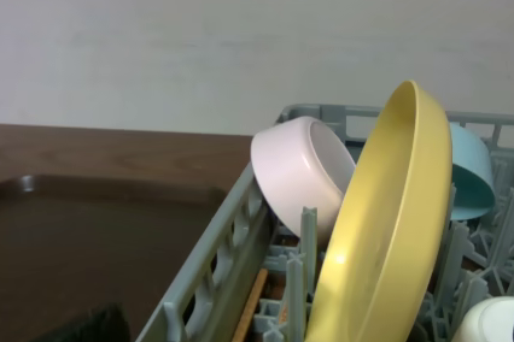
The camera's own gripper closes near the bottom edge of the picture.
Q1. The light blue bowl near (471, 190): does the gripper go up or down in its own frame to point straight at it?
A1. In the gripper frame, pointing straight at the light blue bowl near (471, 190) requires the gripper to move down.

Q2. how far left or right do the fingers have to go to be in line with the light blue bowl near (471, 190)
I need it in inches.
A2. 5.5 in to the right to line up with the light blue bowl near (471, 190).

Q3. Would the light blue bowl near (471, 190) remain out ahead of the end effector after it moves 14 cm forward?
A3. yes

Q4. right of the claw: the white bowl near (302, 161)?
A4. no

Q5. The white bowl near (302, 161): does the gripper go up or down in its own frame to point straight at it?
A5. In the end effector's frame, pointing straight at the white bowl near (302, 161) requires the gripper to move down.

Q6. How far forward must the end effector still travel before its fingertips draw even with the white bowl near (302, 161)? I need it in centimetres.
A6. Approx. 21.9 cm.

